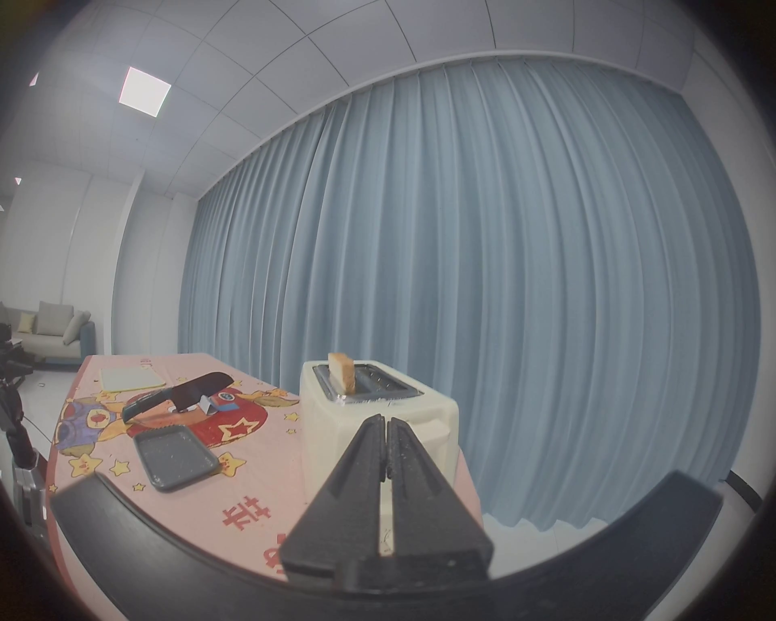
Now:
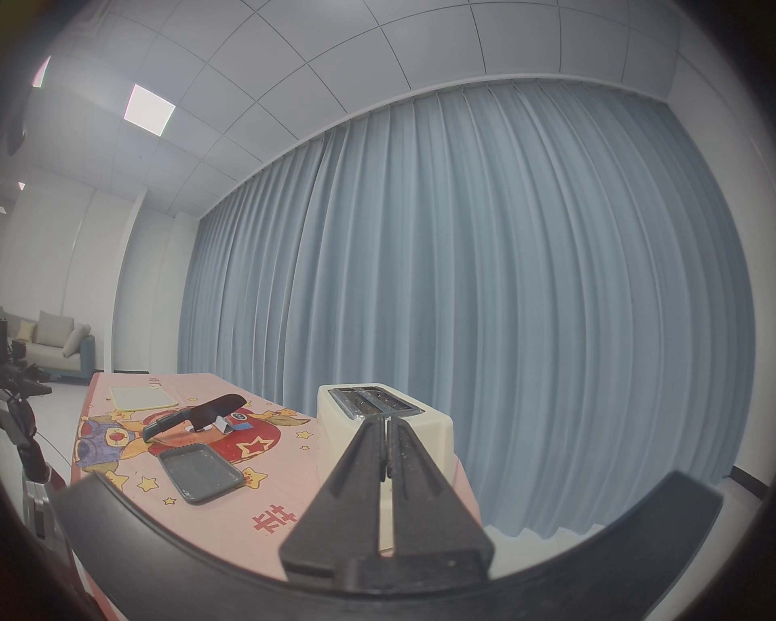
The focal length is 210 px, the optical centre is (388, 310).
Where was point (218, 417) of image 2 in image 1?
[203, 397]
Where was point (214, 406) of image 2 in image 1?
[197, 385]
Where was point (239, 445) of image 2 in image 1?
[221, 427]
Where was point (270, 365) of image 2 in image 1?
[267, 346]
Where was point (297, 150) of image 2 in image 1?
[297, 125]
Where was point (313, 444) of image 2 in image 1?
[300, 427]
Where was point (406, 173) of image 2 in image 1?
[409, 146]
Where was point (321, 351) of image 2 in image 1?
[319, 331]
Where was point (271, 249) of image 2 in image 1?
[268, 227]
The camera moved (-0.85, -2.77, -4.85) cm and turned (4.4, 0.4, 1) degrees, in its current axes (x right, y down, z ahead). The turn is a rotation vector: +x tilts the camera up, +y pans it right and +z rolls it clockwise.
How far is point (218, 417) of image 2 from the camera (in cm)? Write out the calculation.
Match in image 1: (203, 397)
Lens distortion: too large to triangulate
Depth by eye ≈ 38.5 cm
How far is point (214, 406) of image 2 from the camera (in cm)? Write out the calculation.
Match in image 1: (197, 385)
Lens distortion: too large to triangulate
Depth by eye ≈ 38.1 cm
